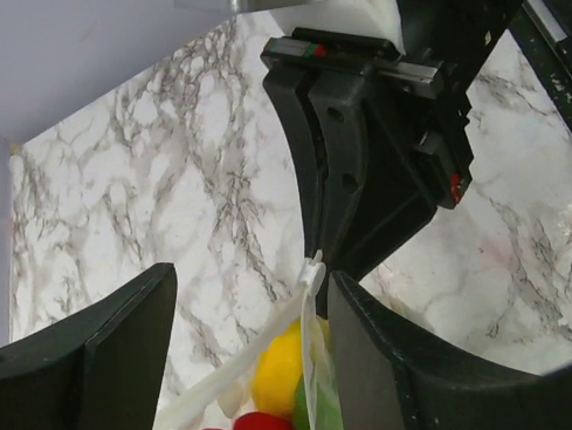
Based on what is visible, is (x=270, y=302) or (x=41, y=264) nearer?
(x=270, y=302)

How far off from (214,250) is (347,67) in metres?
0.379

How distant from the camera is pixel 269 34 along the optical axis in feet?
1.928

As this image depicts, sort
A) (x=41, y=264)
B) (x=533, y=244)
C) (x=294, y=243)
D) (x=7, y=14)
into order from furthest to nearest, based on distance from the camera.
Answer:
1. (x=41, y=264)
2. (x=7, y=14)
3. (x=294, y=243)
4. (x=533, y=244)

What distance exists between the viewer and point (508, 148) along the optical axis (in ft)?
1.391

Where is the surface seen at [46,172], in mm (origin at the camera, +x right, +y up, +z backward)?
(-371, 65, -692)

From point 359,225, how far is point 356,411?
0.401 feet

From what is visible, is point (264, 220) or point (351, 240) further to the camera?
point (264, 220)

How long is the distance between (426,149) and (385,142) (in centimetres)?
1.9

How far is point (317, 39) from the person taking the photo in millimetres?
183

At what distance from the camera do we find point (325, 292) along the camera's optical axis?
220 millimetres

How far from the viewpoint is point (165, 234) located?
55.6 centimetres

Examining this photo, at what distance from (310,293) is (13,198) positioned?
0.665 metres

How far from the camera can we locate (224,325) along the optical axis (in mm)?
484

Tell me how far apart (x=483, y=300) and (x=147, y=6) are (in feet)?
1.799

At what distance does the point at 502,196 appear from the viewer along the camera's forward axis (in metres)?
0.413

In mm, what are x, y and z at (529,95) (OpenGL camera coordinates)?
(224, 110, -431)

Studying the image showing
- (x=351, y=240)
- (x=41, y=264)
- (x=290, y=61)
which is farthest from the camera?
(x=41, y=264)

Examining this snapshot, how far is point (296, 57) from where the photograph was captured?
0.182 m

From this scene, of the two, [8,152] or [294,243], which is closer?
[294,243]

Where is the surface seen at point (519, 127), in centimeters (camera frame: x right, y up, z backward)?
(21.3, 8.0, -42.6)

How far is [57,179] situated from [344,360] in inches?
26.32

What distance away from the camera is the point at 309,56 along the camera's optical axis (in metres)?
0.179
